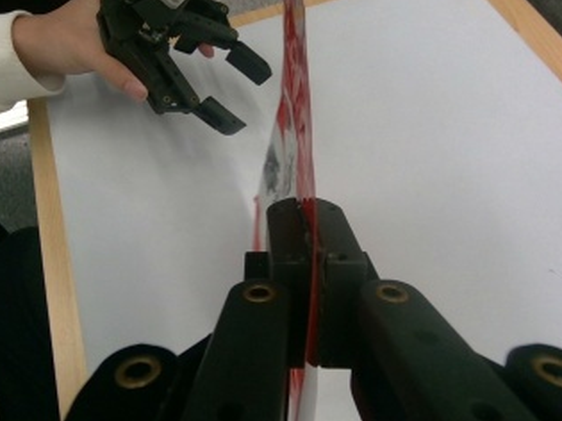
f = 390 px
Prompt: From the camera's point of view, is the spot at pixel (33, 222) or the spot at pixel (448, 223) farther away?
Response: Checking the spot at pixel (448, 223) against the spot at pixel (33, 222), the farther from the camera turns out to be the spot at pixel (33, 222).

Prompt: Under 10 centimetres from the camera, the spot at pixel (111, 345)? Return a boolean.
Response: False

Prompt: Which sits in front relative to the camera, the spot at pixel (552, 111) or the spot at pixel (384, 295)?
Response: Between the spot at pixel (552, 111) and the spot at pixel (384, 295), the one more in the foreground is the spot at pixel (384, 295).

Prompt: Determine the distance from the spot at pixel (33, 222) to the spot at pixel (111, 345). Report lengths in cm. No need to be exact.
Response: In the real scene, the spot at pixel (33, 222) and the spot at pixel (111, 345) are separated by 92 centimetres, point to point.

